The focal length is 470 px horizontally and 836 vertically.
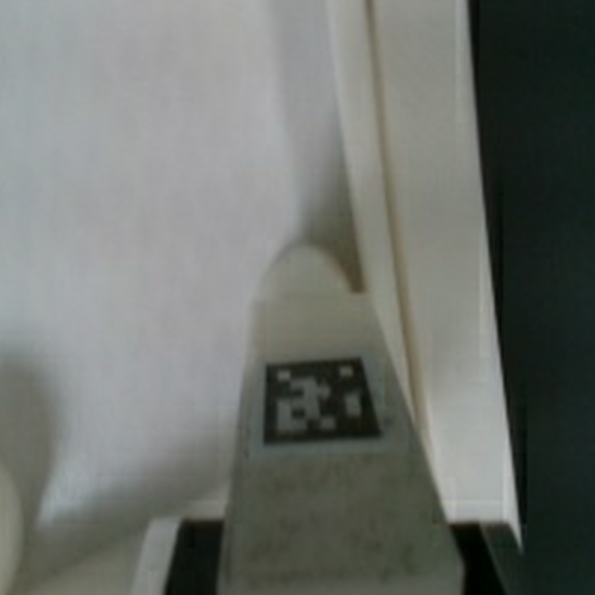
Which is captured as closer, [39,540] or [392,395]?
[392,395]

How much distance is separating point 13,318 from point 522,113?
155 millimetres

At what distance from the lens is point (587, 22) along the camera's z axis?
0.444ft

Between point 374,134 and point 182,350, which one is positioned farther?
point 182,350

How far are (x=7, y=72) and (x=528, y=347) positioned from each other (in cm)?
16.2

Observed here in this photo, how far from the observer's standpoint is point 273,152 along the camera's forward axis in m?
0.136

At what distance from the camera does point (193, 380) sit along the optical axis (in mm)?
146

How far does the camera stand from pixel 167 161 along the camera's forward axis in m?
0.135

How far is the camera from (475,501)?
0.424 feet

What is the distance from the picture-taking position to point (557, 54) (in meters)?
0.136

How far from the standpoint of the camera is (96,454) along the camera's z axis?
149 millimetres

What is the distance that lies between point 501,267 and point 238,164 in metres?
0.083

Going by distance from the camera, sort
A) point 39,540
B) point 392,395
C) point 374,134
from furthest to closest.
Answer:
point 39,540 > point 374,134 > point 392,395

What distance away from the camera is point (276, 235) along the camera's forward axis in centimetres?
14.0

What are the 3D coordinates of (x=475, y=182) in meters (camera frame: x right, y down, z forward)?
(0.043, -0.016, 0.113)

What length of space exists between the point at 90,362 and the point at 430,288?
101mm

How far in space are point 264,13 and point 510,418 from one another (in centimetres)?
10.7

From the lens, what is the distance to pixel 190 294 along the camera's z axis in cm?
14.2

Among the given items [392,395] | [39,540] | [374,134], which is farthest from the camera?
[39,540]

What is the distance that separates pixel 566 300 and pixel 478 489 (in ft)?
0.168

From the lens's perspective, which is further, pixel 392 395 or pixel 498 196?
pixel 498 196

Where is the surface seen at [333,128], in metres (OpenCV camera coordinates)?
(0.010, -0.027, 0.135)

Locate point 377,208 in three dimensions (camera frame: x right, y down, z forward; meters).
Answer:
(0.019, -0.012, 0.114)
